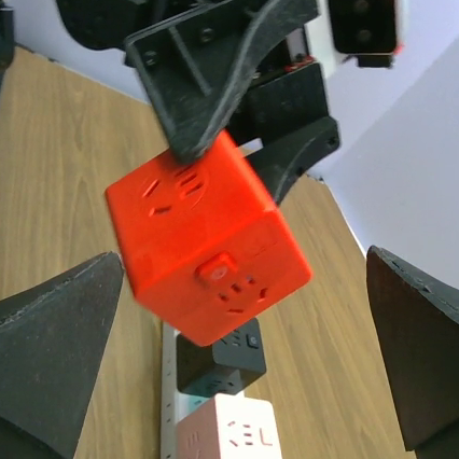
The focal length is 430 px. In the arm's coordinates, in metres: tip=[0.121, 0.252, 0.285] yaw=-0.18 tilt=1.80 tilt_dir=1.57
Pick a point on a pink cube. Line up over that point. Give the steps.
Pink cube: at (232, 427)
Spot straight below the gripper: (242, 259)
Offset right in the image ≈ 0.119 m (as if seen from straight overhead; perspective puts the point's pixel left of the landing spot)
Offset up in the image ≈ 0.058 m (as if seen from straight overhead; perspective puts the point's pixel below the landing spot)
Image right, in the arm's axes = (cos(yaw), sin(yaw)) = (cos(-0.18), sin(-0.18)) = (0.984, -0.179)
Image up, in the arm's axes = (-sin(yaw), cos(yaw)) = (0.179, 0.984)
Move = offset right * image right + offset up * image up = 0.119 * (0.984, -0.179) + 0.058 * (0.179, 0.984) = (0.127, 0.036) m
Target = tip + move = (0.121, 0.252) + (0.127, 0.036) = (0.248, 0.288) m
Length of the move = sqrt(0.127^2 + 0.036^2) = 0.132 m
Already lined up (within 0.02 m)? 0.132 >= 0.02, so no
